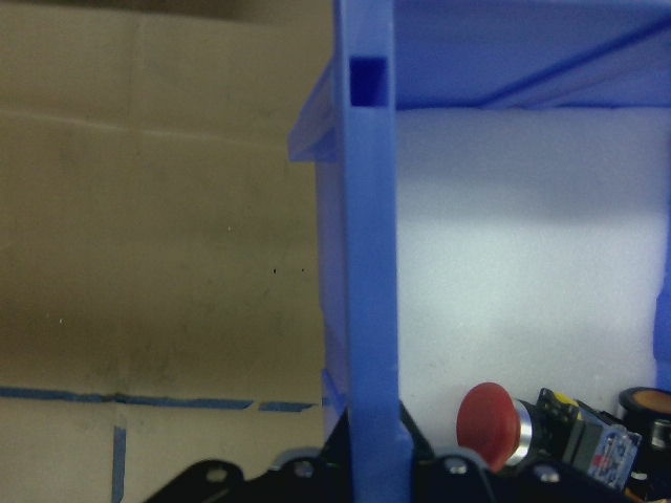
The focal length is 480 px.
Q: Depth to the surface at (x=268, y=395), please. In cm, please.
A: Maybe 43.7 cm.
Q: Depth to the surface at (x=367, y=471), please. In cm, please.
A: Maybe 11.2 cm.
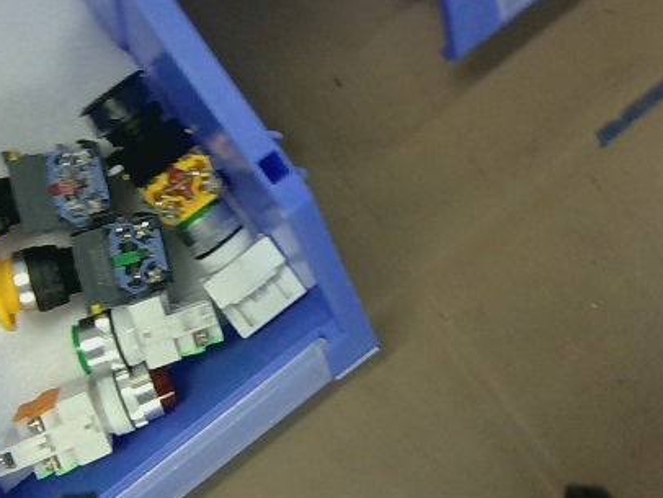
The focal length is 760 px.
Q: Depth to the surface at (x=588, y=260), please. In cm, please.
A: Maybe 44.8 cm.
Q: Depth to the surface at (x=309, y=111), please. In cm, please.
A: Maybe 40.2 cm.
